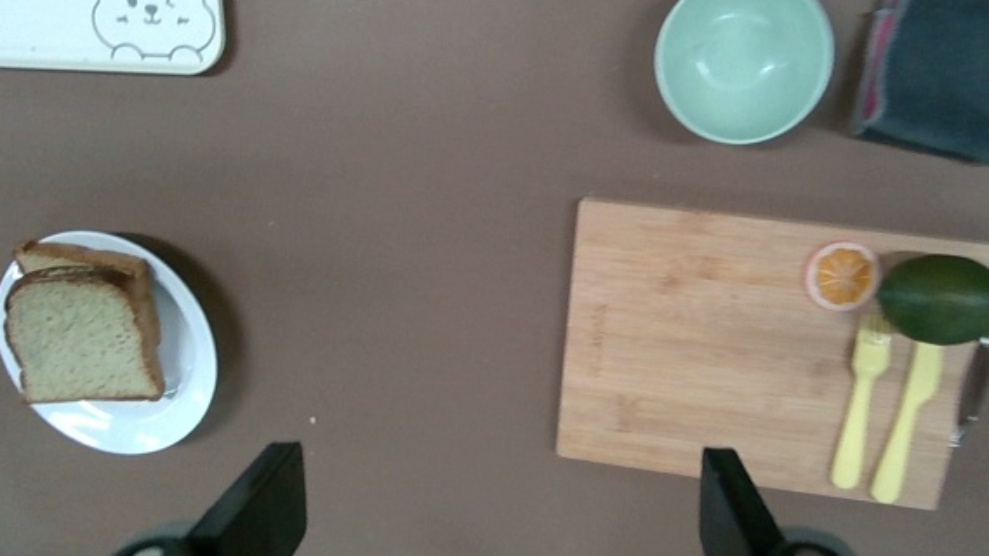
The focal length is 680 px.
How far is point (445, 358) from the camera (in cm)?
61.7
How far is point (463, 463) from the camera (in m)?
0.64
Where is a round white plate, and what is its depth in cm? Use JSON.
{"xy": [129, 428], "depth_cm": 66.1}
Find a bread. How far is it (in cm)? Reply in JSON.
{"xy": [80, 310], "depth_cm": 58.0}
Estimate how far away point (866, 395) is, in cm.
55.3
